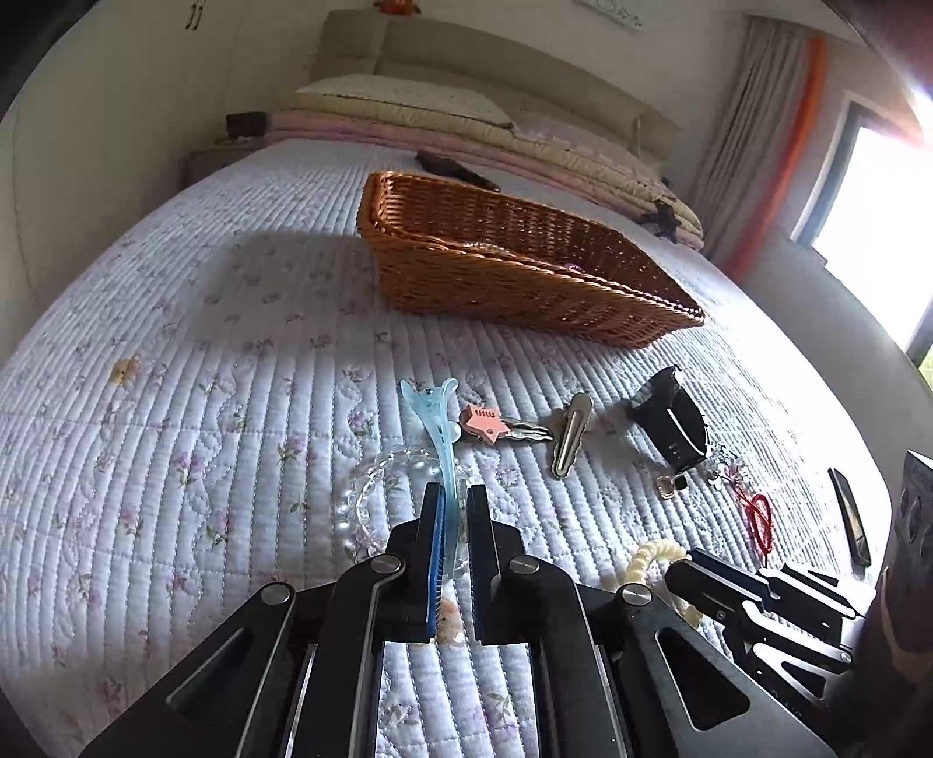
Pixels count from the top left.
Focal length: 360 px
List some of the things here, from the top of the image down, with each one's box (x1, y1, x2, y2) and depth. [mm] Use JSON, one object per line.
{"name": "folded pink quilt", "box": [266, 110, 703, 250], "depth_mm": 747}
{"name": "pillow", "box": [514, 111, 663, 188], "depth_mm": 960}
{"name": "brown wicker basket", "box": [357, 172, 704, 348], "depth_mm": 184}
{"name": "cream hair tie", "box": [623, 539, 703, 629], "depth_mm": 146}

